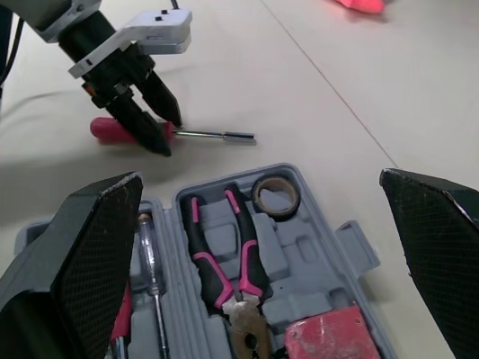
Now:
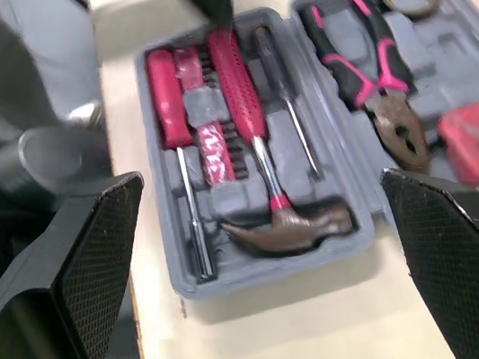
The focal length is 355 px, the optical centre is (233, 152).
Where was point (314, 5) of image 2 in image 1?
[195, 197]
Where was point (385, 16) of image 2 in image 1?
[253, 216]
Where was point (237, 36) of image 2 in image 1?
hidden
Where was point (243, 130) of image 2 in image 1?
hidden
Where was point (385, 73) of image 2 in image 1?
[243, 277]
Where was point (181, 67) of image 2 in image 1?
hidden
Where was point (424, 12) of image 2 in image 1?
[286, 213]
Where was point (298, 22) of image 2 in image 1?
[178, 213]
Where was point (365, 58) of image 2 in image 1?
[232, 253]
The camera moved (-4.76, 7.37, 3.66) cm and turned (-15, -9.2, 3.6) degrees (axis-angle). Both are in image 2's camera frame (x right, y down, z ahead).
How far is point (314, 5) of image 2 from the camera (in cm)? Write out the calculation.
Same point in image 1: (195, 197)
Lens distortion: small
Without the rotation = (195, 197) rotated by (15, 9.2, -3.6) degrees = (252, 104)
Disparity in y = 104 − 5 = 99 px
Pixels from centre = 104 − 152 = -48 px
Depth = (focal length × move down − pixels from centre × move ahead) / disparity = (355 × 7.37 − (-48) × 3.66) / 99 = (2616.35 − (-175.68)) / 99 = 2792.03 / 99 = 28.2 cm
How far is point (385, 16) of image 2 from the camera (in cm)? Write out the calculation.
Same point in image 1: (253, 216)
Lens distortion: small
Without the rotation = (253, 216) rotated by (15, 9.2, -3.6) degrees = (312, 119)
Disparity in y = 119 − 16 = 103 px
Pixels from centre = 119 − 152 = -33 px
Depth = (focal length × move down − pixels from centre × move ahead) / disparity = (355 × 7.37 − (-33) × 3.66) / 103 = (2616.35 − (-120.78)) / 103 = 2737.13 / 103 = 26.6 cm
